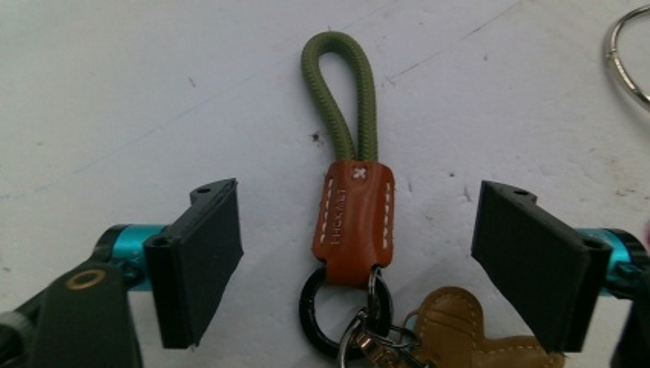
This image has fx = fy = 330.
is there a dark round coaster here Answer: no
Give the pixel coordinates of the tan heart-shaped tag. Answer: x=453, y=318
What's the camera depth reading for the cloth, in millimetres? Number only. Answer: no cloth in this image
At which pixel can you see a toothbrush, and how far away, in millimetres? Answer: toothbrush not found
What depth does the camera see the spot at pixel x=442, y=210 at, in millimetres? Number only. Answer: 119
